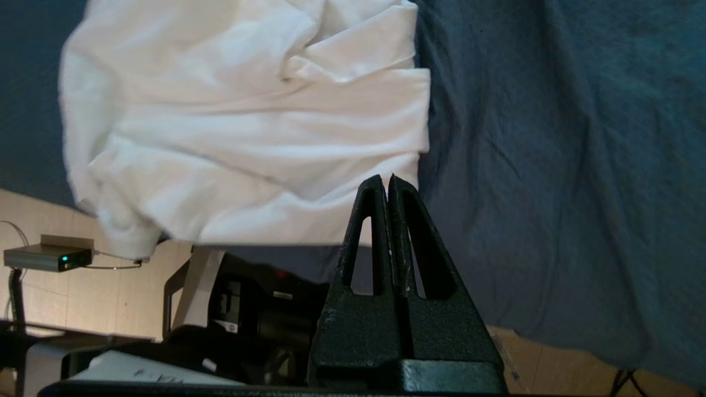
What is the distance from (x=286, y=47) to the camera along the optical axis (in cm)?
30.3

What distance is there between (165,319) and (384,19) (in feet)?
3.079

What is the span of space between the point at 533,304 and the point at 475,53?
0.731 feet

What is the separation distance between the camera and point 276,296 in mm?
868

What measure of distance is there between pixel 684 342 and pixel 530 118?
0.219 metres

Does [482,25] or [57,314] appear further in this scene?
[57,314]

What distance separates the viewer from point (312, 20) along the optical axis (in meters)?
0.301

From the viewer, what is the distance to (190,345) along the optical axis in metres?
0.499

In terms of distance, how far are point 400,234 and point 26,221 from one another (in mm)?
1844

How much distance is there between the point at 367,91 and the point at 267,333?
2.489 feet

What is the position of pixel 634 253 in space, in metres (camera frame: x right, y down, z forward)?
(0.223, 0.043, 0.279)

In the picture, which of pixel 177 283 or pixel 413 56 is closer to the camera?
pixel 413 56

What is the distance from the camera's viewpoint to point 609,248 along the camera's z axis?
0.932 ft

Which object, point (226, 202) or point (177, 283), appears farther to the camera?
point (177, 283)

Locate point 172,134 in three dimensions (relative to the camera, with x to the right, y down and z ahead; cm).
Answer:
(-17.6, -6.3, 33.9)

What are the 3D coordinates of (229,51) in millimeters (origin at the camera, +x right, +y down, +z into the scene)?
(-116, -137, 324)

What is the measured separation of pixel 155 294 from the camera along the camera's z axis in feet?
4.110

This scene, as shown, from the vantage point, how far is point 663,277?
0.906 feet

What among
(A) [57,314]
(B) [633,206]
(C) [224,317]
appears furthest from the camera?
(A) [57,314]

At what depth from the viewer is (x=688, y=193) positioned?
0.875 ft

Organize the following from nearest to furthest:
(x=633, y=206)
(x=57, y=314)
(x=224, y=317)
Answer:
(x=633, y=206)
(x=224, y=317)
(x=57, y=314)

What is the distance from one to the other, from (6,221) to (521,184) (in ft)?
6.293

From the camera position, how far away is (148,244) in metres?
0.355
